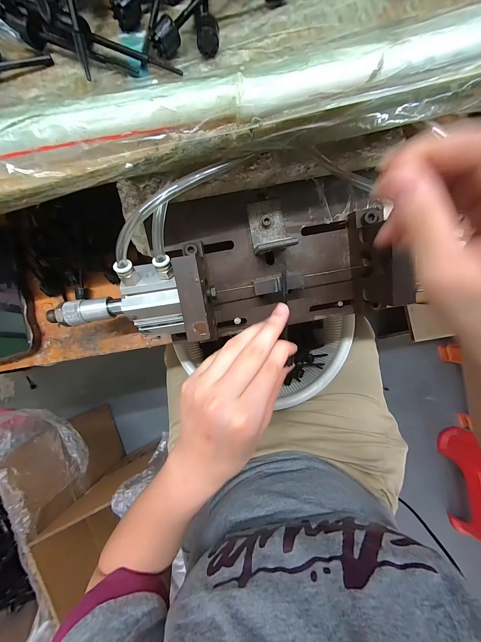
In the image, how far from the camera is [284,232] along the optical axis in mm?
247

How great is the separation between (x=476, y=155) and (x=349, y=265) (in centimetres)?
16.0

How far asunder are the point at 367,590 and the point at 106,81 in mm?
407

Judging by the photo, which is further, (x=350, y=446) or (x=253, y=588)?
(x=350, y=446)

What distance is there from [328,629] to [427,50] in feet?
1.254

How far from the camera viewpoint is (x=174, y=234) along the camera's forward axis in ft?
0.849

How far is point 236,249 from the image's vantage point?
0.254 metres

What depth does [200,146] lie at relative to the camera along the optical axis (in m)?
0.160

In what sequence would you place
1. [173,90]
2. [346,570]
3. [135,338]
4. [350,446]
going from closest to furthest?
[173,90] → [346,570] → [135,338] → [350,446]

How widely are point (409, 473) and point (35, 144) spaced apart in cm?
148.3

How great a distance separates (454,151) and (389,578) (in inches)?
11.01

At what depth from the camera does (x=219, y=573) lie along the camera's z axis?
204 mm

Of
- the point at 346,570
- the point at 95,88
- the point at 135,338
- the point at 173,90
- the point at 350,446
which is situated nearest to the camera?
the point at 173,90

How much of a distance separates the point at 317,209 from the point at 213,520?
394 millimetres

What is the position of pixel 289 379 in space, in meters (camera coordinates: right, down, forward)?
(0.105, 0.126, 0.512)

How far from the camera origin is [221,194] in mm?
257

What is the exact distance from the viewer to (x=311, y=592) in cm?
18.4

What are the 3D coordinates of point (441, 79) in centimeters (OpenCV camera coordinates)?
(13.1, -15.6, 15.4)

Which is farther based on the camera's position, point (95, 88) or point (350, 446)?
point (350, 446)

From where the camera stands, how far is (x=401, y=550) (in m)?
0.200

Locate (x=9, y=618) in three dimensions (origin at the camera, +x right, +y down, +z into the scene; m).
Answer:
(-0.627, 0.806, 0.646)

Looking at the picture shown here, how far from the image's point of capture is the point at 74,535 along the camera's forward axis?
59.8 centimetres
